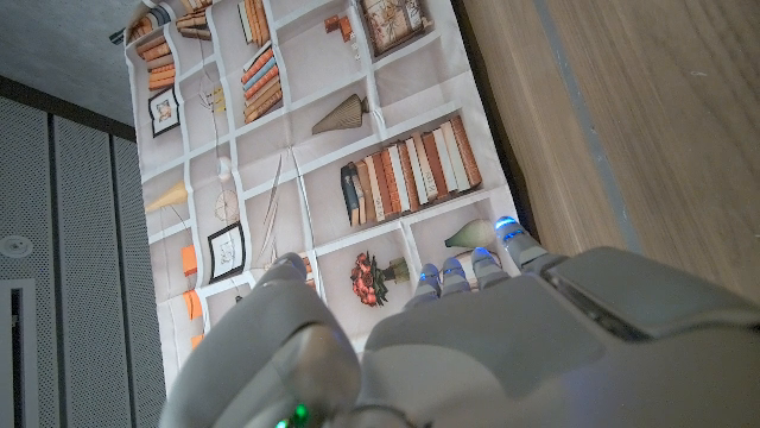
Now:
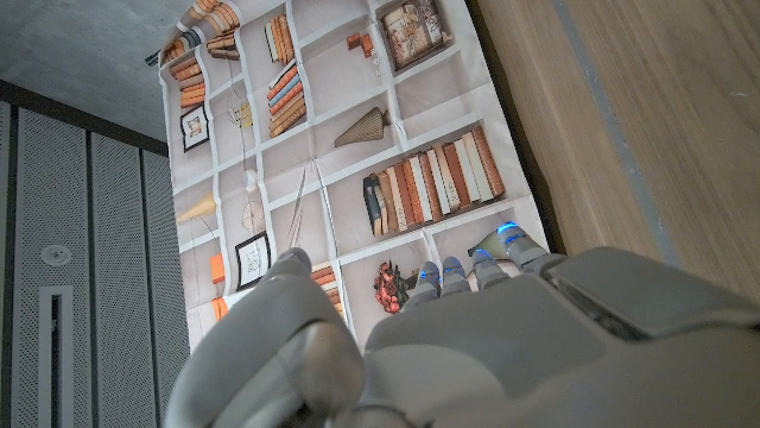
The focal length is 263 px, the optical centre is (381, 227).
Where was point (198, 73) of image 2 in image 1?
[168, 53]
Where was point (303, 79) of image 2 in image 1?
[279, 62]
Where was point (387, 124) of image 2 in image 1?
[366, 111]
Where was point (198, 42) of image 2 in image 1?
[167, 19]
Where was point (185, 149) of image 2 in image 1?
[154, 134]
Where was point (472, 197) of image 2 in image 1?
[449, 188]
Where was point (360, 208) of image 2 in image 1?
[337, 198]
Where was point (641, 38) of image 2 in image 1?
[608, 18]
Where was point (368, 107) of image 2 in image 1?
[347, 94]
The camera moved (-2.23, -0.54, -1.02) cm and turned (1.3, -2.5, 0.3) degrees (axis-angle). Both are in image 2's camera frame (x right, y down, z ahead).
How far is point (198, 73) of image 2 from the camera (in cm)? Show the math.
In image 1: (168, 53)
Lens distortion: small, but non-square pixels can throw off triangulation
Depth by eye ~ 75.3 cm
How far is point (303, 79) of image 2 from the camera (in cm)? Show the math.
In image 1: (279, 62)
Lens distortion: small, but non-square pixels can throw off triangulation
Depth by eye ~ 65.0 cm
